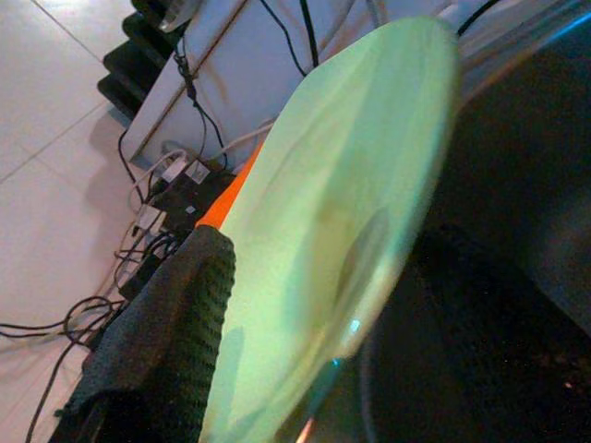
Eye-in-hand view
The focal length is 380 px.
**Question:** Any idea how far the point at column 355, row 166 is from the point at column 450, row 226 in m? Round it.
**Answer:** 0.07 m.

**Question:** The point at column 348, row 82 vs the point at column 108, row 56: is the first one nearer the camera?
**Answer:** Yes.

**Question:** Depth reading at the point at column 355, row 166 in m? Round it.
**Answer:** 0.15 m.

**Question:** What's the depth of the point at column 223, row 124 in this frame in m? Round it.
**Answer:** 0.62 m.

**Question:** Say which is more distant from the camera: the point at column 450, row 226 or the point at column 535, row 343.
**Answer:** The point at column 450, row 226.

